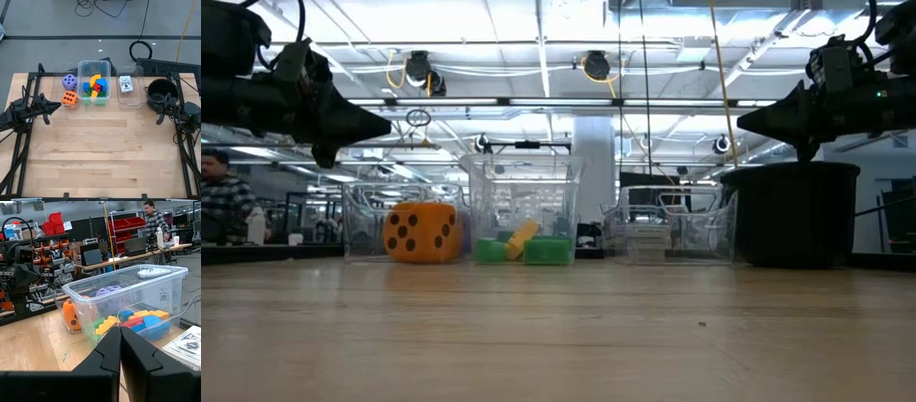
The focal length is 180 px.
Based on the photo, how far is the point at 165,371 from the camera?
0.056 metres

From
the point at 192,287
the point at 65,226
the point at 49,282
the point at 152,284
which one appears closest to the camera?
the point at 152,284

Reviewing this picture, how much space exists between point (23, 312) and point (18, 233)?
1881mm

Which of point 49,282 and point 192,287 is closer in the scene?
point 49,282

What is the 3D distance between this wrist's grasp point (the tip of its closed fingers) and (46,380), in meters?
0.078

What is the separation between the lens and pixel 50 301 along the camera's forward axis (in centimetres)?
83.5

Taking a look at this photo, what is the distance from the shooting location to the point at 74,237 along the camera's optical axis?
5.154m

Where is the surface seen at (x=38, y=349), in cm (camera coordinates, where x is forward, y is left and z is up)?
(47.0, 16.2, -12.7)

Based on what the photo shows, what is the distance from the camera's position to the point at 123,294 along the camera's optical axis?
321 mm

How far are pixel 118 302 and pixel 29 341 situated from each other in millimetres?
329

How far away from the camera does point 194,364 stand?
0.818ft

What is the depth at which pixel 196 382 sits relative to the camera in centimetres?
3.4

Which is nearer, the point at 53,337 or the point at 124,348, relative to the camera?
the point at 124,348

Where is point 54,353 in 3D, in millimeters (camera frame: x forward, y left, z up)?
(440, 113, -128)

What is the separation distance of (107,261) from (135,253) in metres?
0.500

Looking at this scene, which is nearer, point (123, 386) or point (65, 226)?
point (123, 386)

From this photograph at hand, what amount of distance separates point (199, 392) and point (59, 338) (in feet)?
1.637

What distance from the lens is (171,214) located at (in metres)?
4.879

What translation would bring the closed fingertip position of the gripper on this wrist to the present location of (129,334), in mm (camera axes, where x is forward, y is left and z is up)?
(-18, -4, 3)

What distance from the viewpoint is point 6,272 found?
0.521 metres

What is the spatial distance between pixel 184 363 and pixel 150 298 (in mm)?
136

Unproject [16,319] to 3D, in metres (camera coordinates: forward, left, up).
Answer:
(0.701, 0.329, -0.071)

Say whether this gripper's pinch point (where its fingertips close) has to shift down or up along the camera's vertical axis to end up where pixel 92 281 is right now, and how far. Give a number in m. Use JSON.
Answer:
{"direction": "up", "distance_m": 0.072}

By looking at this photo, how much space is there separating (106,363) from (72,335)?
0.467m

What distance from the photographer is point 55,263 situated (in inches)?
90.93

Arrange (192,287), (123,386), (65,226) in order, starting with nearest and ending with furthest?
1. (123,386)
2. (192,287)
3. (65,226)

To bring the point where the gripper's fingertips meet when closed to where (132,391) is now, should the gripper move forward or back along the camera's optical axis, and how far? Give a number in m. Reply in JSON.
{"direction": "back", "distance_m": 0.033}
